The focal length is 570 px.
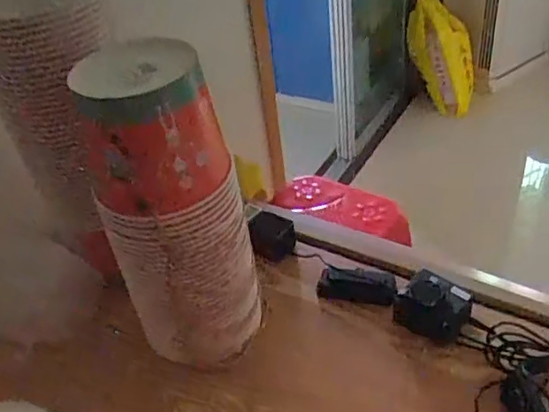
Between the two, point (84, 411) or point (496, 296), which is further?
point (496, 296)

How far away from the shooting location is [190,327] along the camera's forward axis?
699mm

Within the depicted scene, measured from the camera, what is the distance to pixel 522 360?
0.668 metres

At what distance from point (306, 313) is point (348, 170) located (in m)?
1.701

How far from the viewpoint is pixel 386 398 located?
679 mm

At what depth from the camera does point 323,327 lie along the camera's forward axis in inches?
29.99

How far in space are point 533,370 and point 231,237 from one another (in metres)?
0.380

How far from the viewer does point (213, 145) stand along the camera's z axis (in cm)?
59.7

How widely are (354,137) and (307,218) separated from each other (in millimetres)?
1390

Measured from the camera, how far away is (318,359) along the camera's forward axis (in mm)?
729

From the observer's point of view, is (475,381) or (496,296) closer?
(475,381)

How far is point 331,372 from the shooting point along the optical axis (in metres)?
0.712

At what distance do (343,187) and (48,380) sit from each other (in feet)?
2.365

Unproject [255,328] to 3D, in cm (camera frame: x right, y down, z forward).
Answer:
(-2.5, 15.9, 74.1)

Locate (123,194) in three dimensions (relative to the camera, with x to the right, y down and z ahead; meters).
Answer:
(-0.156, -0.012, 0.585)

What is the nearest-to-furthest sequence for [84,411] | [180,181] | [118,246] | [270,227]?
[180,181], [118,246], [84,411], [270,227]

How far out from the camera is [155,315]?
2.276 ft

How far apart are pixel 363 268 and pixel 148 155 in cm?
39.2

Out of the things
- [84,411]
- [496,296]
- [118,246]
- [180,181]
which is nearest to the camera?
[180,181]

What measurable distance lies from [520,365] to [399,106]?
1982 mm

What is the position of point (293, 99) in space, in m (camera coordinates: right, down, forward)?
(0.089, -0.514, 2.751)

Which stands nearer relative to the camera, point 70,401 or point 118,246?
point 118,246

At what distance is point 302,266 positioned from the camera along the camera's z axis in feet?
2.727
